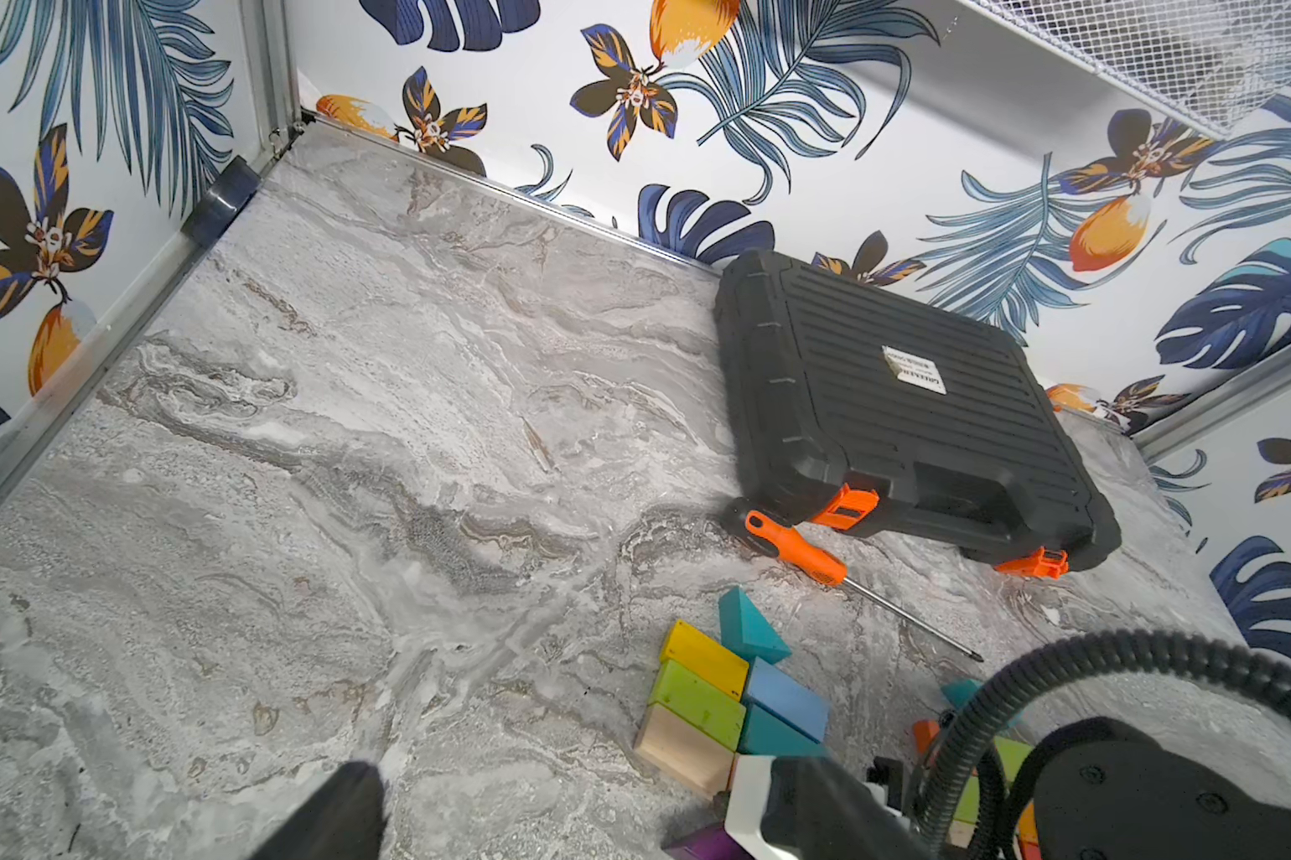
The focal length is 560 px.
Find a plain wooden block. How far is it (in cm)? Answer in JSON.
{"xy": [669, 742], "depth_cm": 35.2}
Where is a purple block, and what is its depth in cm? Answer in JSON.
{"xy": [702, 850], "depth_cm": 32.5}
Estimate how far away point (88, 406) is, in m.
0.36
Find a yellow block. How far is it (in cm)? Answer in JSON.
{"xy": [692, 647], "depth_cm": 39.3}
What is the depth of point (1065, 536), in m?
0.50
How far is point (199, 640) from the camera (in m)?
0.32
